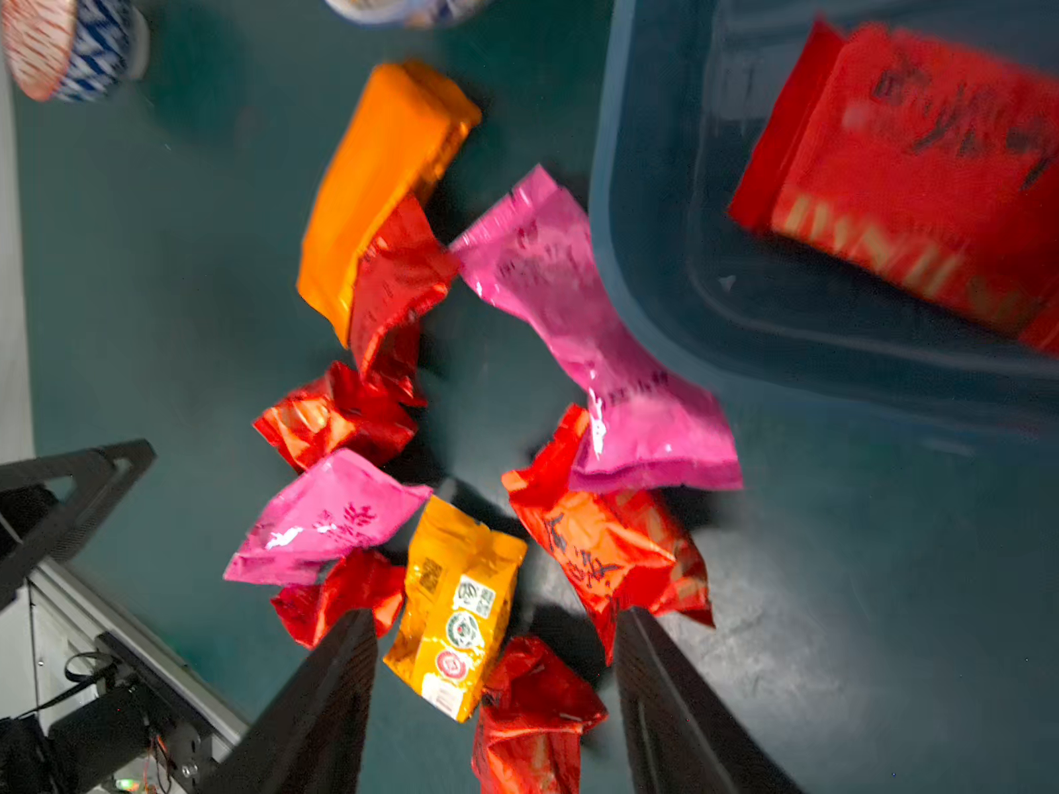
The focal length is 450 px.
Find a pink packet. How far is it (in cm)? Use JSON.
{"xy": [659, 439], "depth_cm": 14.8}
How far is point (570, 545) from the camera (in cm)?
17.2
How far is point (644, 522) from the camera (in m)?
0.160
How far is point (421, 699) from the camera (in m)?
0.258
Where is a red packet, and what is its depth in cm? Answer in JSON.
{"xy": [544, 706], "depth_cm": 18.6}
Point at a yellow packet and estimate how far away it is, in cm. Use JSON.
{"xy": [464, 560], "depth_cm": 20.7}
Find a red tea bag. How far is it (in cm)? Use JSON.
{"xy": [408, 271], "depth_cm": 19.5}
